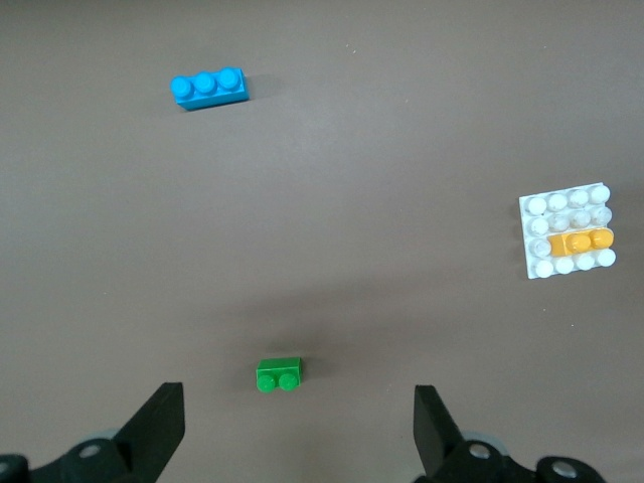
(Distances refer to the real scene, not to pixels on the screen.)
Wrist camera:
**Can you measure the point at (312,304) to the point at (52,433)?**
46.1 centimetres

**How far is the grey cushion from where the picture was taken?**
Not visible

**If you measured straight from the point at (379,242) to the point at (57,83) with a ruler, what would you get?**
51.4 centimetres

